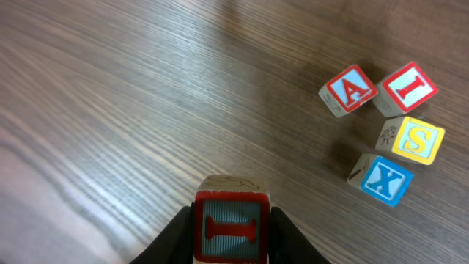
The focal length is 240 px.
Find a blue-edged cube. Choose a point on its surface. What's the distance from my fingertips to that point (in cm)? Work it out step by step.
Where the fingertips would meet: pixel (231, 218), depth ≈ 9.5 cm
Blue-edged cube: pixel (378, 176), depth ≈ 18.0 cm
Ahead = object depth - fingertip depth = 18.0 - 9.5 = 8.5 cm
Right of the fingertips ≈ 11.2 cm
Down from the fingertips ≈ -0.1 cm
Distance = sqrt(ahead^2 + right^2 + down^2) = sqrt(8.5^2 + 11.2^2 + (-0.1)^2) = 14.1 cm
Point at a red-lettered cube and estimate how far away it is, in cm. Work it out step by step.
Pixel: (231, 196)
Edges: (196, 218), (267, 220)
Size in the image = sqrt((267 - 196)^2 + (220 - 218)^2) = 71 px
True size ≈ 2.6 cm
Depth = focal length * true size / size in the image = 240 * 2.6 / 71 = 8.8 cm
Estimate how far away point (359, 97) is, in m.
0.18
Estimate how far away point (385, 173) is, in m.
0.18
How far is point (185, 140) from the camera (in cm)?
23.7
